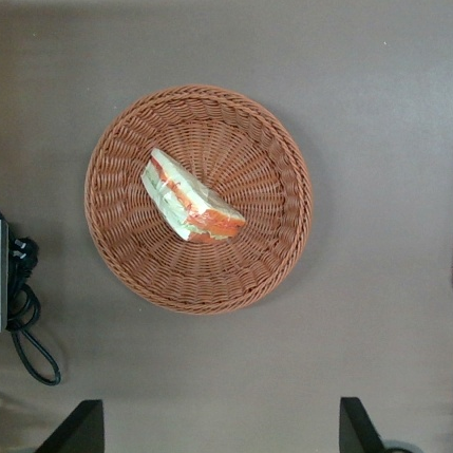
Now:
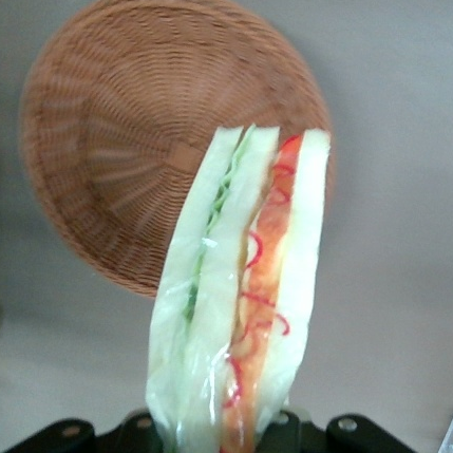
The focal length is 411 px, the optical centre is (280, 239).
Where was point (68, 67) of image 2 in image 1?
[113, 150]
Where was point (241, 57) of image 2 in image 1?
[232, 124]
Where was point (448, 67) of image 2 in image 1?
[379, 105]
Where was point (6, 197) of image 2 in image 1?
[69, 258]
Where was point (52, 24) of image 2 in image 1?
[98, 126]
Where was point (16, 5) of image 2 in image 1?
[73, 119]
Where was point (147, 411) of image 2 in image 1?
on the gripper
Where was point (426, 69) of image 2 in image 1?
[364, 109]
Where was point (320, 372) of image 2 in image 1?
[337, 365]
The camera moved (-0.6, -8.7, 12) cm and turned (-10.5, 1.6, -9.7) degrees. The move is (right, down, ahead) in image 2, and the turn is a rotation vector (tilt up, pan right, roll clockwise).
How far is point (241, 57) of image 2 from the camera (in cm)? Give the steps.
Same point in image 1: (232, 124)
Lens distortion: small
Corrected for the turn = (232, 124) rotated by (10.5, -1.6, 9.7) degrees = (245, 29)
Parallax in y = 29 − 57 = -28 px
Pixels from centre = 29 − 239 = -210 px
Depth = (focal length × move down − pixels from centre × move ahead) ÷ parallax = (411 × (-8.7) − (-210) × 12) ÷ (-28) = (-3575.7 − (-2520)) ÷ (-28) = -1055.7 ÷ (-28) = 37.7 cm
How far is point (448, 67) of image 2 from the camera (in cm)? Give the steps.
Same point in image 1: (379, 105)
Lens distortion: small
Corrected for the turn = (379, 105) rotated by (10.5, -1.6, 9.7) degrees = (403, 37)
Parallax in x = 403 − 448 = -45 px
Pixels from centre = 403 − 280 = 123 px
Depth = (focal length × move right − pixels from centre × move ahead) ÷ parallax = (411 × (-0.6) − 123 × 12) ÷ (-45) = (-246.6 − 1476) ÷ (-45) = -1722.6 ÷ (-45) = 38.3 cm
